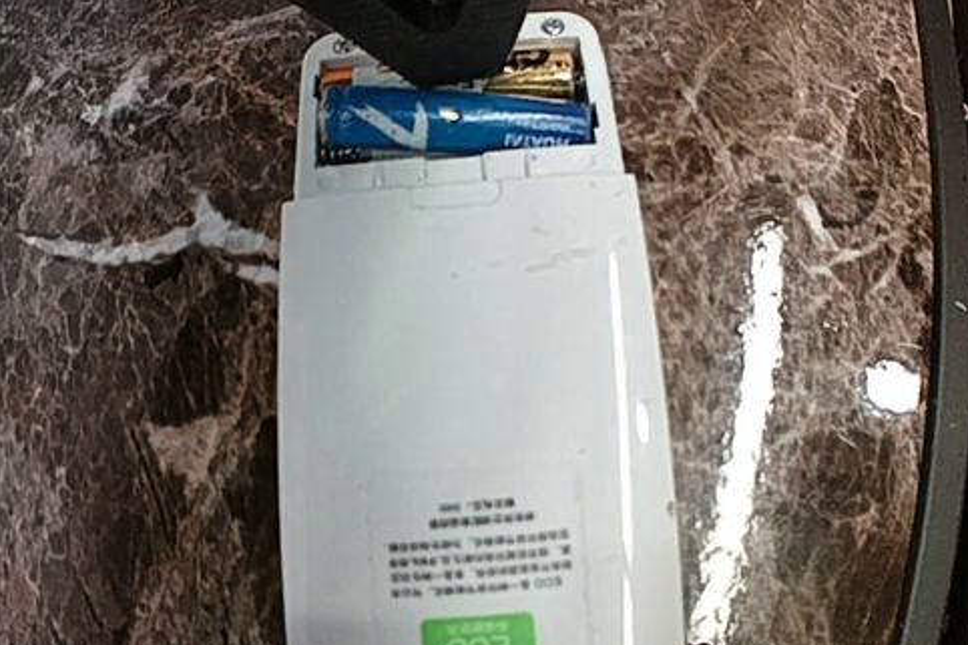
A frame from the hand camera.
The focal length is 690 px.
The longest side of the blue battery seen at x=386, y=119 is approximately 4 cm.
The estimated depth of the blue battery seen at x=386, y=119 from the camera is 10 cm.
